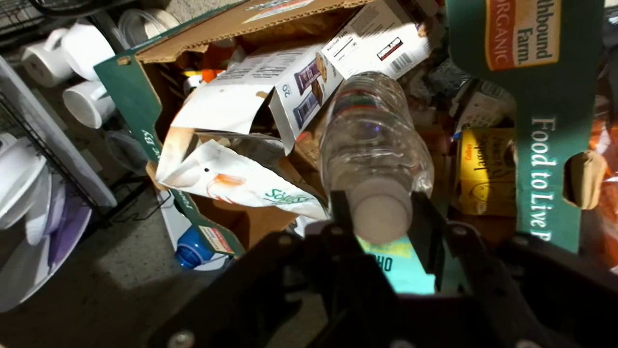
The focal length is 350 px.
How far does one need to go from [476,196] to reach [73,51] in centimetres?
88.4

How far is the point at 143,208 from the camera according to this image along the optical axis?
1100 mm

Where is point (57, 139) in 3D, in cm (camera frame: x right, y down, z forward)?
(-53.2, -7.4, 74.3)

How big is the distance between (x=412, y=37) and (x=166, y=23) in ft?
1.886

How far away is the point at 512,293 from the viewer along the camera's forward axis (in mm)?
88

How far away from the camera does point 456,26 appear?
299mm

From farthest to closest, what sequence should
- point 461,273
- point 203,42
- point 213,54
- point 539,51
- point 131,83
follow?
point 213,54, point 131,83, point 203,42, point 539,51, point 461,273

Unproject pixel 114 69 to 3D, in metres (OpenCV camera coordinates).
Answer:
(-0.289, -0.154, 0.518)

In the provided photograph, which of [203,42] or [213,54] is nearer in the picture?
[203,42]

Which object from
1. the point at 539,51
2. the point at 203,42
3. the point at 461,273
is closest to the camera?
the point at 461,273

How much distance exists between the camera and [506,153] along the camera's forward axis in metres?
0.526

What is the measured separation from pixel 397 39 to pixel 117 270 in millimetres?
1028

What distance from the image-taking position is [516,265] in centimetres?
11.6

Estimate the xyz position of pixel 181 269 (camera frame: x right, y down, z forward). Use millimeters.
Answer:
(-430, 313, 1169)

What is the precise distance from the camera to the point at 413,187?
17.2 centimetres

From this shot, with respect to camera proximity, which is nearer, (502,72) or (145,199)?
(502,72)

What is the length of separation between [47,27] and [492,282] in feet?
3.360

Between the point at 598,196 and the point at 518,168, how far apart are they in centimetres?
8.5

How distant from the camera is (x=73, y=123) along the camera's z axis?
0.962m

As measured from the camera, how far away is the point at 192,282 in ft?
3.637

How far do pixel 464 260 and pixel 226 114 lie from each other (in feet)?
1.372

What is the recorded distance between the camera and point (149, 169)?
62.0 cm

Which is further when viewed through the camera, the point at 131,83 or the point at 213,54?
the point at 213,54
